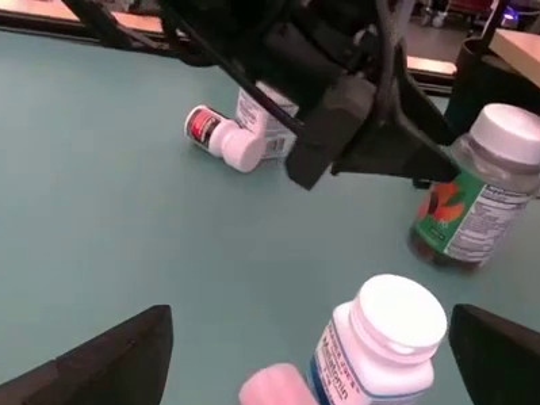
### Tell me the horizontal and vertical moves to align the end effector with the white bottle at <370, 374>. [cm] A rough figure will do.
3 cm to the right and 6 cm down

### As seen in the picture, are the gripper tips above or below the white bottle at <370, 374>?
above

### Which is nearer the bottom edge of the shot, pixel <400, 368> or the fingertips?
pixel <400, 368>

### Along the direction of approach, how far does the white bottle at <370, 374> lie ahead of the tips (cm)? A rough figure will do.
6 cm

